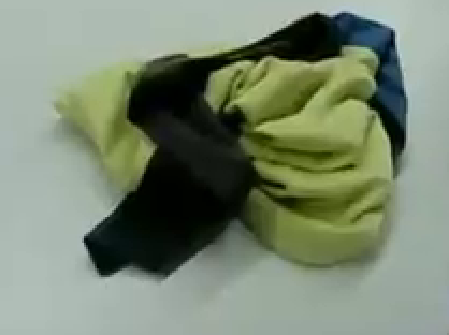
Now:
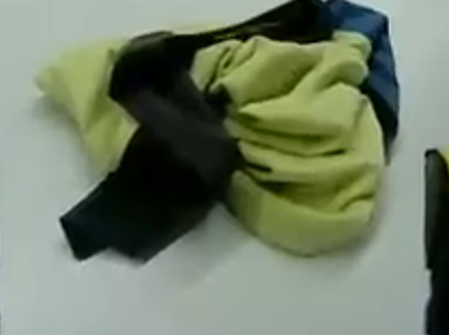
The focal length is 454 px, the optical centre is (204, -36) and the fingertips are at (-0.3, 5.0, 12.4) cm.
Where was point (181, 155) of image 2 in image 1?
[198, 175]
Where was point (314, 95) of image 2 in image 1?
[325, 112]
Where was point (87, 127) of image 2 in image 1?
[106, 150]
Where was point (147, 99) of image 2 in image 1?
[165, 122]
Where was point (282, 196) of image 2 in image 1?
[295, 211]
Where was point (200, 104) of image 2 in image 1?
[216, 126]
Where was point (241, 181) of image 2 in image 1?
[257, 198]
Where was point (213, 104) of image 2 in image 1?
[228, 124]
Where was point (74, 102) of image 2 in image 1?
[92, 125]
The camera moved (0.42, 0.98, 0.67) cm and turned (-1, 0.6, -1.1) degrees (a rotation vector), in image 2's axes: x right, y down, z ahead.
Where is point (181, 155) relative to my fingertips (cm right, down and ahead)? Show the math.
Same point in image 1: (198, 175)
Lens distortion: too large to triangulate
Depth by eye ≈ 19.6 cm
Right of the camera ≈ -1.1 cm
Down from the camera ≈ 8.8 cm
From the fingertips = (right, down, depth) − fingertips = (-1.1, 8.8, 19.6) − (-0.3, 5.0, 12.4) = (-0.8, 3.8, 7.2) cm
Would closing now pinch that exact spot? no
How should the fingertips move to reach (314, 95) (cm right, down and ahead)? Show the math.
Same point in image 1: (325, 112)
Lens distortion: too large to triangulate
Depth by eye ≈ 26.2 cm
Right of the camera ≈ 6.7 cm
Down from the camera ≈ 8.0 cm
From the fingertips = (right, down, depth) − fingertips = (6.7, 8.0, 26.2) − (-0.3, 5.0, 12.4) = (7.0, 3.0, 13.8) cm
Would closing now pinch that exact spot? no
